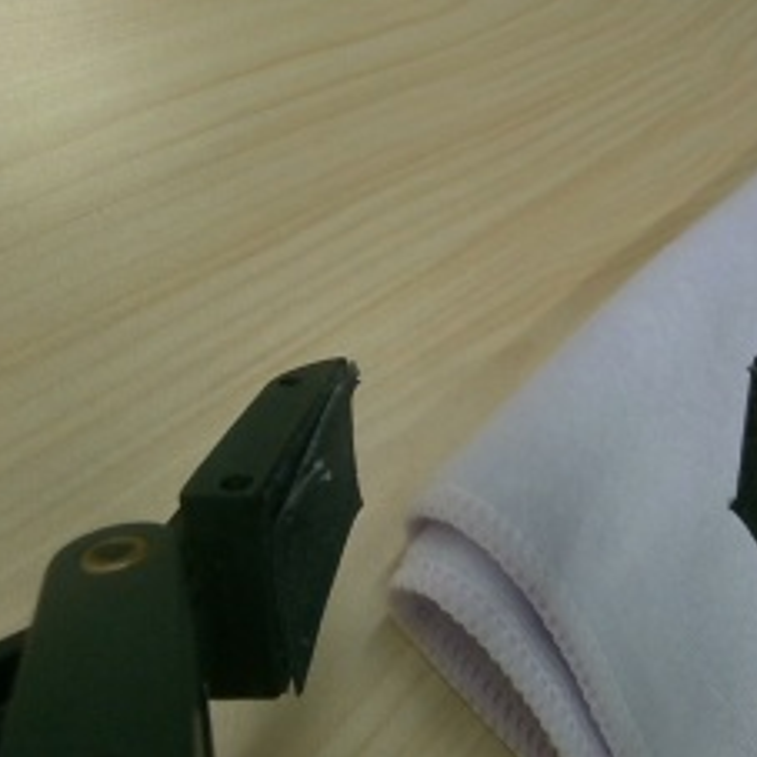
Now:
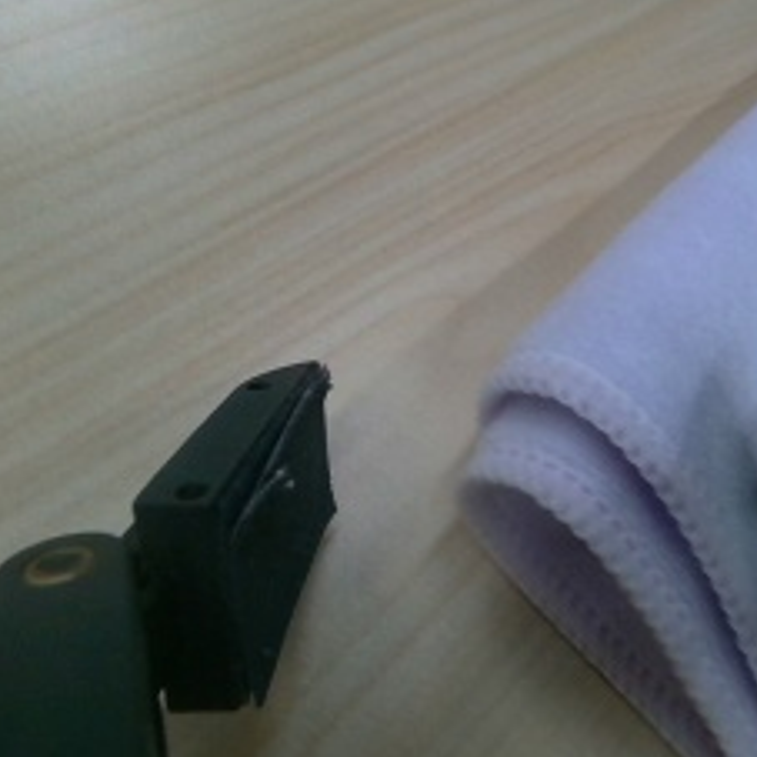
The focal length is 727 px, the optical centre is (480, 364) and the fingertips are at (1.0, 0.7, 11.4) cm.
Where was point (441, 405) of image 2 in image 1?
[378, 521]
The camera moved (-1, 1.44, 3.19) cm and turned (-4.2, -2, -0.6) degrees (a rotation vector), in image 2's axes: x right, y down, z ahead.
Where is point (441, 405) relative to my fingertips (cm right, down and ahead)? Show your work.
Match in image 1: (378, 521)
Lens distortion: small
With the camera's turn undone = (378, 521) rotated by (4.2, 2, 0.6) degrees = (404, 465)
Shift in y = 465 - 405 = 60 px
Pixels from centre = 465 - 364 = 101 px
Depth = (focal length * move down - pixels from centre * move ahead) / shift = (727 * 1.44 - 101 * 3.19) / 60 = (1046.88 - 322.19) / 60 = 724.69 / 60 = 12.1 cm
Right of the camera = (x - centre x) * depth / focal length = (441 - 480) * 12.1 / 727 = -0.6 cm
Down from the camera = (y - centre y) * depth / focal length = (405 - 364) * 12.1 / 727 = 0.7 cm
Offset = (right, down, depth) - fingertips = (-0.6, 0.7, 12.1) - (1.0, 0.7, 11.4) = (-1.6, 0.0, 0.7) cm
If I closed now, would that point be between the fingertips? maybe
